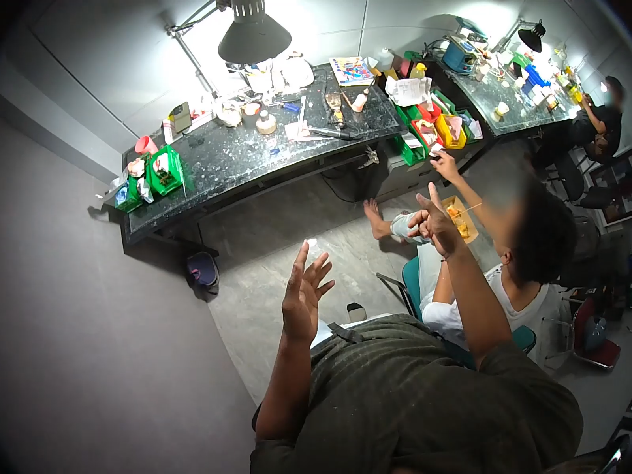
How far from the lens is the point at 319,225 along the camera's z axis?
4.972 feet

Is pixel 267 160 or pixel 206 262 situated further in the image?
pixel 206 262

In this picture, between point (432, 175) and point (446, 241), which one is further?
point (432, 175)

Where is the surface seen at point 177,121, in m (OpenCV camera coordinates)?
(-0.552, -0.472, 0.781)

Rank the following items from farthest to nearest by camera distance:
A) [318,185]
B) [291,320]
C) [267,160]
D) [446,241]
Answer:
1. [318,185]
2. [267,160]
3. [446,241]
4. [291,320]

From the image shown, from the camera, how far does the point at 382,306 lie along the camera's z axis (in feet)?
4.550

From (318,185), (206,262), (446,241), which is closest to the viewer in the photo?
(446,241)

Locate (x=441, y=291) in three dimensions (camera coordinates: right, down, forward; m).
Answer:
(0.439, 0.187, 0.757)

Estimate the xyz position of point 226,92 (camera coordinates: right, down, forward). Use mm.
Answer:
(-382, -620, 853)

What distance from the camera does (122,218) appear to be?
796mm

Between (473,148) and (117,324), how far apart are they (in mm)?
1801

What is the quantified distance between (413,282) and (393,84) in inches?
35.06

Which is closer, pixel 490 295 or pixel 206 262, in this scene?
pixel 490 295

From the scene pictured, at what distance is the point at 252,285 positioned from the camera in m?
1.409

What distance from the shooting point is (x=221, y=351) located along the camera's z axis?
127.2cm

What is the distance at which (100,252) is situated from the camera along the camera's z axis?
63.4 centimetres

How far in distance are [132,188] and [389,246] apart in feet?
4.610

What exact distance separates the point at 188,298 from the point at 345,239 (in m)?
1.000

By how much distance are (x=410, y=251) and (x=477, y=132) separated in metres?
0.854

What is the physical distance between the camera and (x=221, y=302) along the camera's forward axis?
1.391m

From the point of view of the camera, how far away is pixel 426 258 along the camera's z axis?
965mm

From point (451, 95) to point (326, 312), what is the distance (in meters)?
2.145

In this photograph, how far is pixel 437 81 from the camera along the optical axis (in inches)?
64.40
